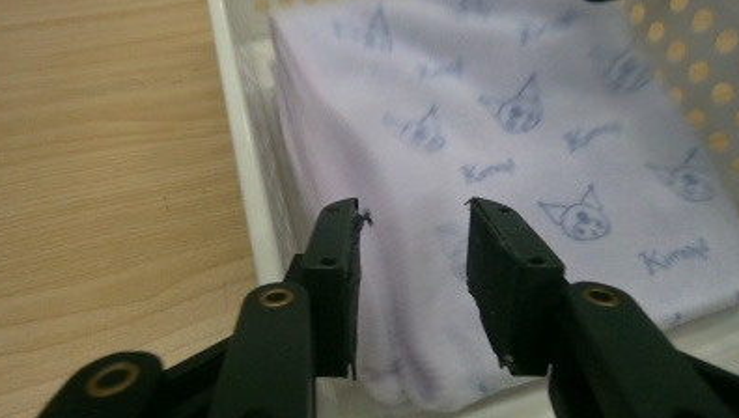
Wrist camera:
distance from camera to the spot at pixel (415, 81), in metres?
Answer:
0.207m
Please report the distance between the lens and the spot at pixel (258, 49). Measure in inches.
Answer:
10.2in
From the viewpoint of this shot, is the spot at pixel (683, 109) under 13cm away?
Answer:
No
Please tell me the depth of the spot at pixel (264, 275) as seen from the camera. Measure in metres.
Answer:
0.083m
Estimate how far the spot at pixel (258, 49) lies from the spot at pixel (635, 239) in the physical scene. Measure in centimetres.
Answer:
23.6cm
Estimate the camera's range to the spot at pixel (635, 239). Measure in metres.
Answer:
0.182m
